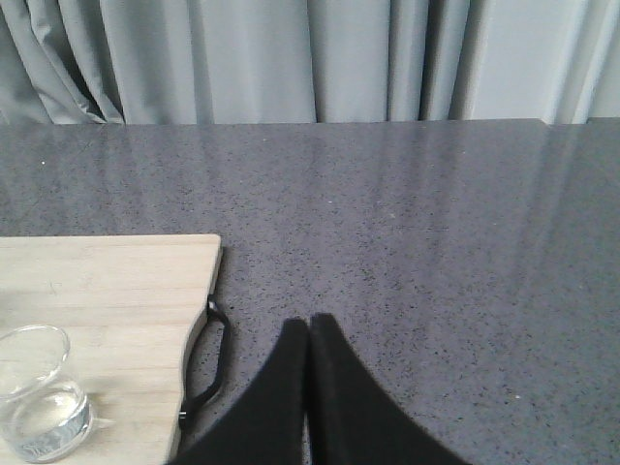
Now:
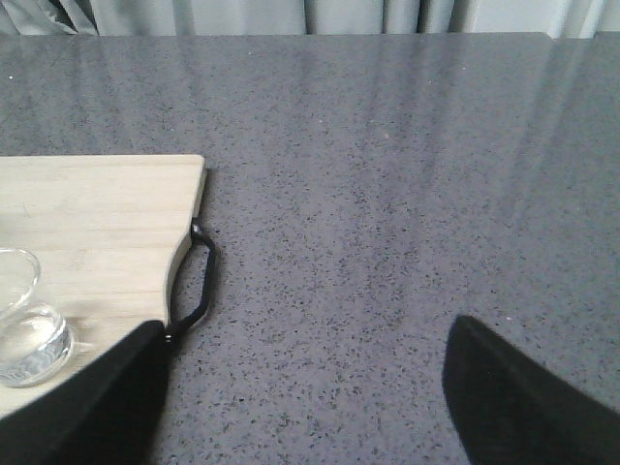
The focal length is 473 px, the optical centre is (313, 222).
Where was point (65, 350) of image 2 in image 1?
[84, 426]
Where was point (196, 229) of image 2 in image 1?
[211, 305]
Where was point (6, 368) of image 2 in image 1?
[29, 442]
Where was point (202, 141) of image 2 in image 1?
[219, 221]
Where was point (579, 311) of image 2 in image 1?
[587, 389]
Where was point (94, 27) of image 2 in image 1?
[122, 117]
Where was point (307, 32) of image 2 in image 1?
[317, 120]
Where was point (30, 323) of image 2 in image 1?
[53, 398]
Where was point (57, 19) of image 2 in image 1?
[88, 110]
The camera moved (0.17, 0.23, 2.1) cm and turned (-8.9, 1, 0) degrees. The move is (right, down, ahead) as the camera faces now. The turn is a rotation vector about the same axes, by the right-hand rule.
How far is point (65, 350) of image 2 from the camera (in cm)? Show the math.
In image 1: (84, 426)
Lens distortion: small
Corrected for the turn = (84, 426) rotated by (8.9, -1, 0) degrees = (86, 345)
Disparity in x = 86 − 65 = 21 px
Pixels from centre = 86 − 313 = -227 px
Depth = (focal length × move right − pixels from centre × move ahead) ÷ disparity = (473 × 0.17 − (-227) × 2.1) ÷ 21 = (80.41 − (-476.7)) ÷ 21 = 557.11 ÷ 21 = 26.5 cm
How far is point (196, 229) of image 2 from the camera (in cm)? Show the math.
In image 1: (211, 305)
Lens distortion: small
Corrected for the turn = (211, 305) rotated by (8.9, -1, 0) degrees = (204, 231)
Disparity in x = 204 − 196 = 8 px, too small to triangulate
Depth ≈ 35.8 cm
